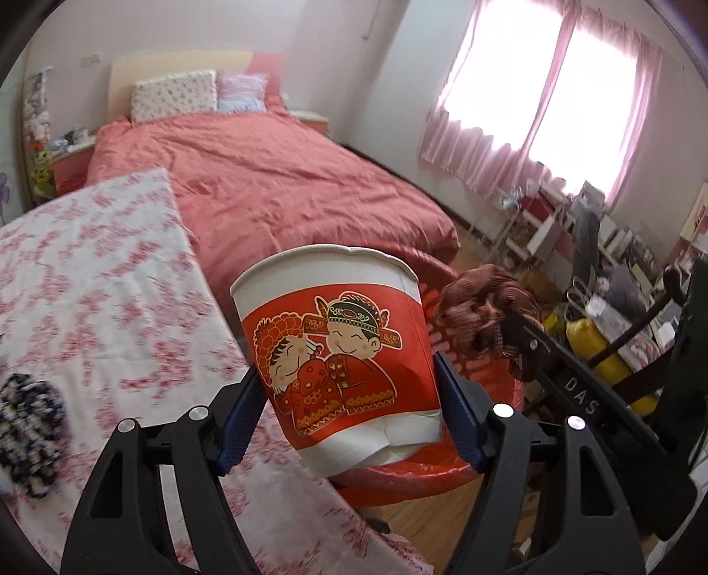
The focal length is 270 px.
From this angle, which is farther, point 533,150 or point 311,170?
point 533,150

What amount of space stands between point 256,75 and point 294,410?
2534 mm

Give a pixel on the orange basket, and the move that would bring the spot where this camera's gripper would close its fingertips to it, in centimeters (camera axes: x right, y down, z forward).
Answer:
[411, 477], offset (4.0, 9.5, 2.1)

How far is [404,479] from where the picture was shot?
5.89 inches

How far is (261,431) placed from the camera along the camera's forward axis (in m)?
0.143

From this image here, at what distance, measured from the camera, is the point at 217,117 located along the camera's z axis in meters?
1.462

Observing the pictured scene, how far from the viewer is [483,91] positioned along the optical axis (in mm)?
1686

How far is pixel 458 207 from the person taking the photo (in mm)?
2338

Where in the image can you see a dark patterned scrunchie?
[26,424]

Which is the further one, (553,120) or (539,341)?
(553,120)

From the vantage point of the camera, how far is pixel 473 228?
2.232 m

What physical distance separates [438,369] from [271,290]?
7.2 cm

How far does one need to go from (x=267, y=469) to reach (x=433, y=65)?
3.013 m

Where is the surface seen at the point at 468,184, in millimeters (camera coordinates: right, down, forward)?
(1002, -905, 2094)

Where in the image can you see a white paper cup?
[340, 358]

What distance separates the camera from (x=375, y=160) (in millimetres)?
2828

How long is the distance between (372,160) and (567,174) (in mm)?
2056

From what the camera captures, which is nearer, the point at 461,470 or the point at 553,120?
the point at 461,470

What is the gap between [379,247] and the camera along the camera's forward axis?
1.070 feet

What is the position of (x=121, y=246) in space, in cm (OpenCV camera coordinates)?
(-23.8, -4.3, 20.2)

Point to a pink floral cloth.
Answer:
(101, 274)
